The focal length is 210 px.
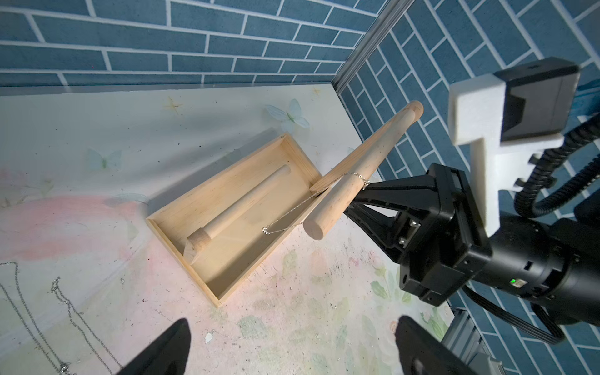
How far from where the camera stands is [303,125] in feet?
1.719

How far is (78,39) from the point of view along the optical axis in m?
0.282

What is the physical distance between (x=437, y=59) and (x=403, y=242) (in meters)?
0.512

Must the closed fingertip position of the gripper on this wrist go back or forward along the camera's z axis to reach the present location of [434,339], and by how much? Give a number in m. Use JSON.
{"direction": "back", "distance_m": 0.019}

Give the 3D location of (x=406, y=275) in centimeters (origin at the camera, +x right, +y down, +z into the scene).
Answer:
(8.5, 5.3, 15.8)

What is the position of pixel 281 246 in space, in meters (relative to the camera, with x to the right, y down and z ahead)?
(-0.022, 0.081, 0.395)

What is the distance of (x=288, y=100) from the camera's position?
52.6 centimetres

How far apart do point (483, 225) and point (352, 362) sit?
14.37 inches

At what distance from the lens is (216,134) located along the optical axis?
40.5 centimetres

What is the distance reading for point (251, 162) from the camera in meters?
0.405

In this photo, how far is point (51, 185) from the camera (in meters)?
0.273

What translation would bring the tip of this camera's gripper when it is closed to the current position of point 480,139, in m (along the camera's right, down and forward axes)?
(0.103, -0.082, 0.021)

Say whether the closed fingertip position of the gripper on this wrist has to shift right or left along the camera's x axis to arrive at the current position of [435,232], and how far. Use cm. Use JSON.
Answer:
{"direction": "right", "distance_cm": 10.1}

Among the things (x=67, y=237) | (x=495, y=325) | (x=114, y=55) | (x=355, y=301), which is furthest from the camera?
(x=495, y=325)

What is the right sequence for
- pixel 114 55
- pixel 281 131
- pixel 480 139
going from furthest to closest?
pixel 281 131, pixel 114 55, pixel 480 139

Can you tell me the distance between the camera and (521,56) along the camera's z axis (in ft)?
1.250

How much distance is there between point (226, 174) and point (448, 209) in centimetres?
31.7

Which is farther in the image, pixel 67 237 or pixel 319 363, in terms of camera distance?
pixel 319 363

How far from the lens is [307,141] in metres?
0.512

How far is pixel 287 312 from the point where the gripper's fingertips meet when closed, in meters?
0.297

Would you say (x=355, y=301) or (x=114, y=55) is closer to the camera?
(x=114, y=55)

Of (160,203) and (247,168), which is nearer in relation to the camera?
(160,203)

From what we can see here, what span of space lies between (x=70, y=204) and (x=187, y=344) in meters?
0.317

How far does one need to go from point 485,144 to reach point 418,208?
5.0 cm

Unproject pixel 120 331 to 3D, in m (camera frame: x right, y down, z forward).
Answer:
(-0.216, 0.151, 0.261)

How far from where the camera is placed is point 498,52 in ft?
1.314

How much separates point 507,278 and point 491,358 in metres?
0.637
